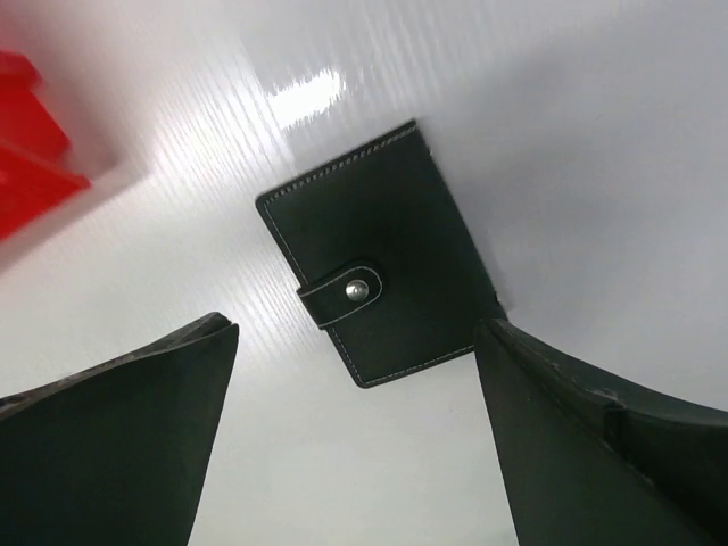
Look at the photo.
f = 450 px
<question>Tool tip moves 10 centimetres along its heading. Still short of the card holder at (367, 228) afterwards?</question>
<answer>nope</answer>
